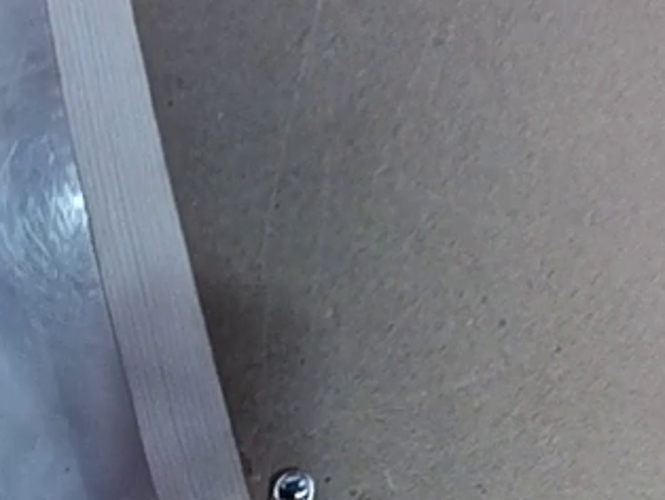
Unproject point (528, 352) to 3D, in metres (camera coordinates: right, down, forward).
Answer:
(0.041, 0.021, 0.151)

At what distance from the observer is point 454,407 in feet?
0.483

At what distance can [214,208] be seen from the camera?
0.142 meters

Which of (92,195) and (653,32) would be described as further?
(653,32)

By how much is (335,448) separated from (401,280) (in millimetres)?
35

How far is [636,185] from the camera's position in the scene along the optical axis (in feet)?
0.521

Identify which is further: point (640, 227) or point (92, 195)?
point (640, 227)

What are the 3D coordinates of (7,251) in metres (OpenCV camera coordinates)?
(-0.062, 0.001, 0.135)

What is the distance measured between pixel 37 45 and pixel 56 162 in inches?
0.97

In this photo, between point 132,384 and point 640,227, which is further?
point 640,227

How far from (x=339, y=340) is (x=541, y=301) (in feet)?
0.142

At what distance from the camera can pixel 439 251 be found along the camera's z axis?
149 millimetres

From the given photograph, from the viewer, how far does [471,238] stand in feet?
0.492

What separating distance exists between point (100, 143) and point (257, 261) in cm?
3.8

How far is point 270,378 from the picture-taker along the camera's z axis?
0.465 ft

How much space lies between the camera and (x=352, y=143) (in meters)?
0.147

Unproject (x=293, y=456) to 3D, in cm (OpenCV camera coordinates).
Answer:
(-0.7, 4.0, 14.2)

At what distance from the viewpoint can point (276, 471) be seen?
0.464ft

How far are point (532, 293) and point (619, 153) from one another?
0.125 feet

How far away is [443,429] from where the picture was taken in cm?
14.6
